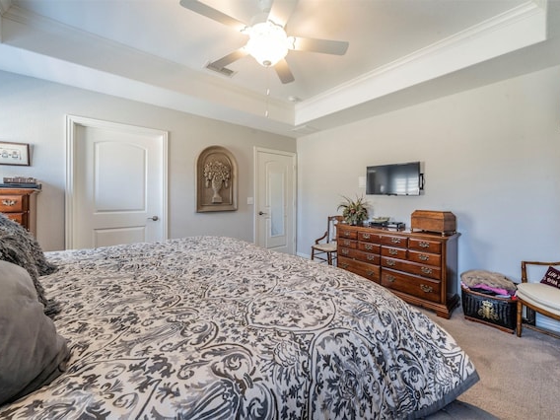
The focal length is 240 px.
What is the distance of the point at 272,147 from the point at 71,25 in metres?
2.90

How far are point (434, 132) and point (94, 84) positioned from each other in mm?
3936

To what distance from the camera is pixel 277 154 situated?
15.0ft

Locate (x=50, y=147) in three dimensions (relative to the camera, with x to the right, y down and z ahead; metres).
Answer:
(-2.42, -0.67, 2.67)

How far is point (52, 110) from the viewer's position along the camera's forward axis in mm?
2669

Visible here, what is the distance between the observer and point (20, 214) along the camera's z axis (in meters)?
2.17

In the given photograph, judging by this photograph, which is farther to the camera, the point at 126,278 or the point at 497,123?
the point at 497,123

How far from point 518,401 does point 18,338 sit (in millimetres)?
2349

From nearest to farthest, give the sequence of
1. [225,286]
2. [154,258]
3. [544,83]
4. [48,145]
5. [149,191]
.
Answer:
1. [225,286]
2. [154,258]
3. [544,83]
4. [48,145]
5. [149,191]

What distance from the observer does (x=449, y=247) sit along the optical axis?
248cm

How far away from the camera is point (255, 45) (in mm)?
1832

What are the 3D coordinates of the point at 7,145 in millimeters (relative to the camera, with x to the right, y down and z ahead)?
(-2635, -627, 2452)

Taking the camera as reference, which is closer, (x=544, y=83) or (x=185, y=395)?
(x=185, y=395)

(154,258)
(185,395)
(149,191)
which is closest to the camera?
(185,395)

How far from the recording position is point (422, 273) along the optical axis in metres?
2.55

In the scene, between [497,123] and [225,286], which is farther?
[497,123]

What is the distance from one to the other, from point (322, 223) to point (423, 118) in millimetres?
2201

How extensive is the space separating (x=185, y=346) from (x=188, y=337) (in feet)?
0.15

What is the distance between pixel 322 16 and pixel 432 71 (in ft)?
4.19

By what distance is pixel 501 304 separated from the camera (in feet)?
7.02

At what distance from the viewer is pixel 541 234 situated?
2.21 metres

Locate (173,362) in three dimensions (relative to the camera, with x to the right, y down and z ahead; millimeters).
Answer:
(-274, 393, 640)

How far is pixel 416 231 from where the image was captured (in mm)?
2748
